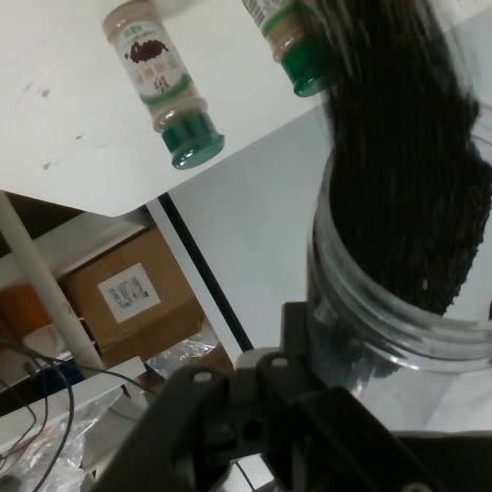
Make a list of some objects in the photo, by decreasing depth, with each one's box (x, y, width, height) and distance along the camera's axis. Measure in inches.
1. clear plastic bag: [147, 321, 73, 57], 54.3 in
2. brown cardboard box: [63, 229, 141, 137], 54.3 in
3. spice bottle with green cap: [101, 0, 123, 169], 15.6 in
4. spice bottle with green cap: [243, 0, 83, 97], 15.3 in

